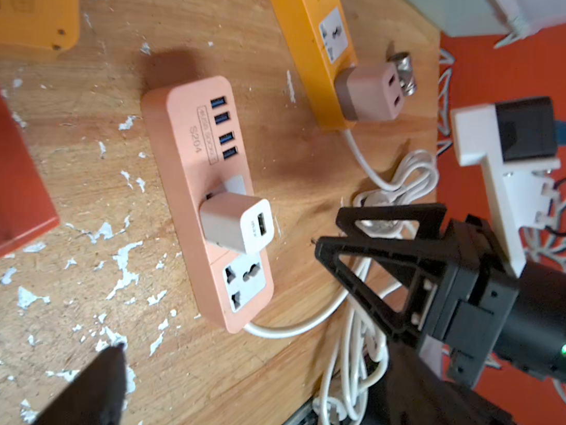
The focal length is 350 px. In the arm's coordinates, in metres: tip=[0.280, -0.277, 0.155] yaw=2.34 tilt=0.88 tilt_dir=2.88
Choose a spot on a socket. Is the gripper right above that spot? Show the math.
Socket: pixel (189, 113)
Where the gripper would land: (71, 252)
Offset right in the image ≈ 0.058 m
Offset up in the image ≈ 0.072 m
Image right, in the arm's axes = (cos(yaw), sin(yaw)) = (cos(2.34), sin(2.34)) = (-0.696, 0.718)
Image up, in the arm's axes = (-sin(yaw), cos(yaw)) = (-0.718, -0.696)
Move = offset right · image right + offset up · image up = 0.058 · (-0.696, 0.718) + 0.072 · (-0.718, -0.696) = (-0.092, -0.008) m
Goal = tip + move = (0.280, -0.277) + (-0.092, -0.008) = (0.188, -0.285) m
Length of the move = √((-0.092)² + (-0.008)²) = 0.092 m
Lined up (within 0.02 m)? 0.092 ≥ 0.02, so no
